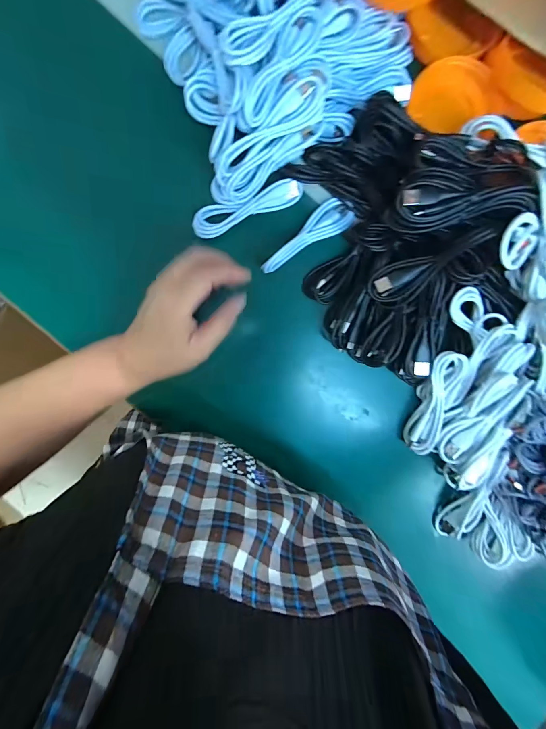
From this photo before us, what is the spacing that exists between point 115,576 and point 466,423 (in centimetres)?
32.6

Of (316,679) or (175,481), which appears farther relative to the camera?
(175,481)

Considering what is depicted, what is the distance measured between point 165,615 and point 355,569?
12.5 centimetres

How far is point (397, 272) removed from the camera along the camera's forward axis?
0.299m

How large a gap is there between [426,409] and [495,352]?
0.281 ft

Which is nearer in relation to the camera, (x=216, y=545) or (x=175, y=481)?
(x=216, y=545)

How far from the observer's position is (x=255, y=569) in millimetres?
220

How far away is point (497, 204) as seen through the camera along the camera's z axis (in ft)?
0.852

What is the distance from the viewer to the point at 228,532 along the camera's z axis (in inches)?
8.52

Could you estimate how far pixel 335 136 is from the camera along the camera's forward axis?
31.2 centimetres

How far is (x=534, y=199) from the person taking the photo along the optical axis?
0.252 m

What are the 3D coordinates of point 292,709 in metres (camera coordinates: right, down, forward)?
(0.009, 0.166, 0.177)

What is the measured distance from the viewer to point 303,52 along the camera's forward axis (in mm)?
262

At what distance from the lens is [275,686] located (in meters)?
0.181

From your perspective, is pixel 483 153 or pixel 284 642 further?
pixel 483 153

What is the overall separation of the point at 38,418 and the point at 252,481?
0.214 meters

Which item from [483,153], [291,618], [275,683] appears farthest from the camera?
[483,153]

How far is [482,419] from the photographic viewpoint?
0.336 meters

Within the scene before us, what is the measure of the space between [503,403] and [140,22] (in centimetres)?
52.3

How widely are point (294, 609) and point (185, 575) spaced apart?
7.4cm

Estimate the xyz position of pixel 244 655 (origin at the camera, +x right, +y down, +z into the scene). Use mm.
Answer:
(-15, 148, 183)

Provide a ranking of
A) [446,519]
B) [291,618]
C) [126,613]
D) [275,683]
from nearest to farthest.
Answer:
[126,613], [275,683], [291,618], [446,519]

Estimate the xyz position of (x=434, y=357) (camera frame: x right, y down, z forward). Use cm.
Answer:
(16.0, -1.2, 32.4)
